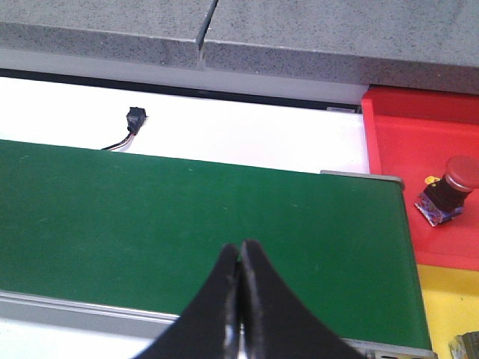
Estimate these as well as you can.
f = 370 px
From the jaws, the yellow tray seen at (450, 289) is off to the right as seen in the photo.
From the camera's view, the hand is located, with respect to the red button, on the left.
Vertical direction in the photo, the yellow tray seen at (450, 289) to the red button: up.
